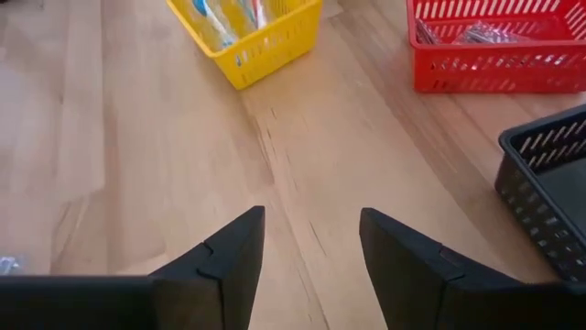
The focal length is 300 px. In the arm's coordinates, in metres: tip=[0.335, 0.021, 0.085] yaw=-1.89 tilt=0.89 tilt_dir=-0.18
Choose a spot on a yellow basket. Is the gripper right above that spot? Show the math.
Yellow basket: pixel (261, 51)
Where the gripper would land: (333, 270)
Gap right in the picture ~ -0.047 m
Gap up in the picture ~ 0.173 m
Picture right, in the arm's axes = (cos(yaw), sin(yaw)) = (cos(-1.89), sin(-1.89)) = (-0.314, -0.949)
Picture up, in the arm's axes = (-sin(yaw), cos(yaw)) = (0.949, -0.314)
Move = gap right * picture right + gap up * picture up = -0.047 * (-0.314, -0.949) + 0.173 * (0.949, -0.314) = (0.179, -0.010) m
New position = tip + move = (0.335, 0.021) + (0.179, -0.010) = (0.514, 0.011) m
Distance to move = sqrt(0.179**2 + (-0.010)**2) = 0.179 m
Lined up (within 0.02 m)? 0.179 >= 0.02, so no
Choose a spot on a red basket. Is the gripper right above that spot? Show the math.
Red basket: pixel (540, 65)
Where the gripper would land: (333, 270)
Gap right in the picture ~ 0.153 m
Gap up in the picture ~ 0.123 m
Picture right, in the arm's axes = (cos(yaw), sin(yaw)) = (cos(-1.89), sin(-1.89)) = (-0.314, -0.949)
Picture up, in the arm's axes = (-sin(yaw), cos(yaw)) = (0.949, -0.314)
Move = gap right * picture right + gap up * picture up = 0.153 * (-0.314, -0.949) + 0.123 * (0.949, -0.314) = (0.069, -0.184) m
New position = tip + move = (0.335, 0.021) + (0.069, -0.184) = (0.404, -0.163) m
Distance to move = sqrt(0.069**2 + (-0.184)**2) = 0.197 m
Lined up (within 0.02 m)? 0.197 >= 0.02, so no
